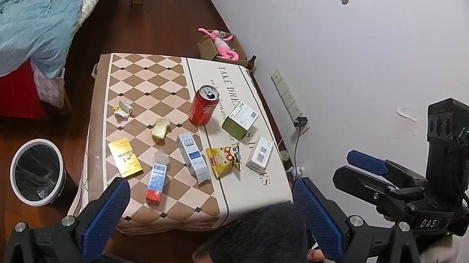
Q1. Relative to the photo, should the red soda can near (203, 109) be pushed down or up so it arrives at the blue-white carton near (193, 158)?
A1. down

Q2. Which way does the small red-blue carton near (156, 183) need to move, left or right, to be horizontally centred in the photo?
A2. right

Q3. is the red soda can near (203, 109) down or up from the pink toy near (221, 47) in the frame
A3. down

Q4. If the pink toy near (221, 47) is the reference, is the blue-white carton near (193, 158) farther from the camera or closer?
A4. closer

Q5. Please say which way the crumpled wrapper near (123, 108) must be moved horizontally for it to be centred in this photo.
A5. right

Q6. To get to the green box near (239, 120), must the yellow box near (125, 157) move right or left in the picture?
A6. right

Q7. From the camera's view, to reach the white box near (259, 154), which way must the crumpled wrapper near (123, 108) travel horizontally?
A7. right

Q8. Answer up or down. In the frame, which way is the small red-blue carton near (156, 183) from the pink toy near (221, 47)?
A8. down

